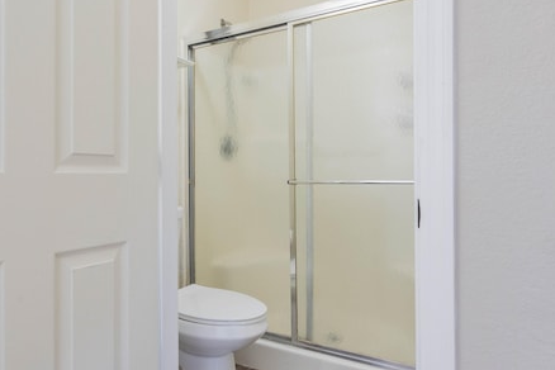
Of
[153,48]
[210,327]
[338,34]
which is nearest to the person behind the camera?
[153,48]

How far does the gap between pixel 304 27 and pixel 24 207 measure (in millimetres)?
1834

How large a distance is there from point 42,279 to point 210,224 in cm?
169

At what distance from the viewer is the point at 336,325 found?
221 centimetres

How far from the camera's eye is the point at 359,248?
220cm

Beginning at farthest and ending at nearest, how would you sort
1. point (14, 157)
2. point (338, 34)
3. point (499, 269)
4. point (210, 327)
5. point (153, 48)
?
1. point (338, 34)
2. point (210, 327)
3. point (153, 48)
4. point (499, 269)
5. point (14, 157)

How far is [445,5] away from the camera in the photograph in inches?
33.8

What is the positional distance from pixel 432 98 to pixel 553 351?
55 cm

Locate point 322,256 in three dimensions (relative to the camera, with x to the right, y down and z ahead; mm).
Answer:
(244, 405, 2265)

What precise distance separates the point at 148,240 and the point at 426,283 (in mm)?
685

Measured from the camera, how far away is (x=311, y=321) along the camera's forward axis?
2.22m

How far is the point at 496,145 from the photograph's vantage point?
2.78 feet

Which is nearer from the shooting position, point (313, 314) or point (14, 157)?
point (14, 157)

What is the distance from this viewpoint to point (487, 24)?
2.77 feet

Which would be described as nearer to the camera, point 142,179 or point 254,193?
point 142,179

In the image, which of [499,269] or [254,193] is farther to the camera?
[254,193]

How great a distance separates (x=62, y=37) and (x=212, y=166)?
1.65 metres

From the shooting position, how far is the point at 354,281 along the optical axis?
2214mm

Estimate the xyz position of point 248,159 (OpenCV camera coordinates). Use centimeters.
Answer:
(-18, -16, 238)

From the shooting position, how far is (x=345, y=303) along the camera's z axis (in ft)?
7.30

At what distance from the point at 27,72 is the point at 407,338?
2.01 metres

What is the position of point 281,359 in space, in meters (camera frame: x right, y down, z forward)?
(0.01, 0.92, 2.09)

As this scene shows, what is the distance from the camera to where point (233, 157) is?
2411mm
